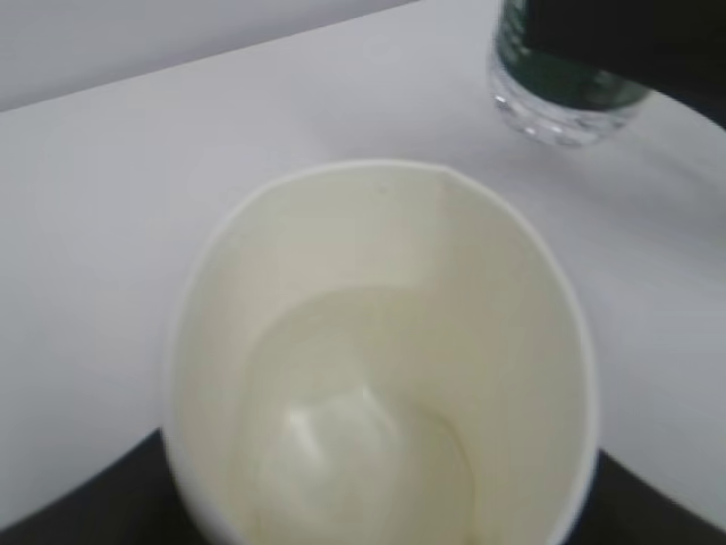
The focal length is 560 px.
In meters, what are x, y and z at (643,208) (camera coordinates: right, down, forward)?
(0.155, -0.025, 0.311)

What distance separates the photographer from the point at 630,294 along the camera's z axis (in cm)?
27.0

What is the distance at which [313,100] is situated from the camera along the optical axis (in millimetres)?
374

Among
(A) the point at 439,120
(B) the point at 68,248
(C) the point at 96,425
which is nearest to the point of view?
(C) the point at 96,425

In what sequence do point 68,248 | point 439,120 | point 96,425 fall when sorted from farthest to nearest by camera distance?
point 439,120, point 68,248, point 96,425

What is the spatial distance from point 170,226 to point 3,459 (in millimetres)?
127

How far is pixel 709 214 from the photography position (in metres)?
0.307

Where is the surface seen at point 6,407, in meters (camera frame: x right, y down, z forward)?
(-0.141, 0.060, 0.222)

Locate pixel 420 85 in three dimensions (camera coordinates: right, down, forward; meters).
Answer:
(0.040, -0.117, 0.390)

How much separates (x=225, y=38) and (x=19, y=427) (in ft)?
0.969

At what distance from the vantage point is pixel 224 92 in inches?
14.87

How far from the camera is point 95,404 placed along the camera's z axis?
0.224 metres

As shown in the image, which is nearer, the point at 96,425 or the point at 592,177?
the point at 96,425

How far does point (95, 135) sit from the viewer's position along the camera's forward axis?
34.2cm

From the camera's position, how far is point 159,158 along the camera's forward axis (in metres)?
0.329

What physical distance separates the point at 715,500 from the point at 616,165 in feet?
0.636

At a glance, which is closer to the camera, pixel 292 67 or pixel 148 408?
pixel 148 408

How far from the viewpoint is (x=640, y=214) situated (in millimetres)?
307

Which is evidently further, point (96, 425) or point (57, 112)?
point (57, 112)

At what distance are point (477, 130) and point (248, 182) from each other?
14.8 cm

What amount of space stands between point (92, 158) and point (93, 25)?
9.3cm

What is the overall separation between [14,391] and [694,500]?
0.871 ft

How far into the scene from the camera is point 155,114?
359 millimetres
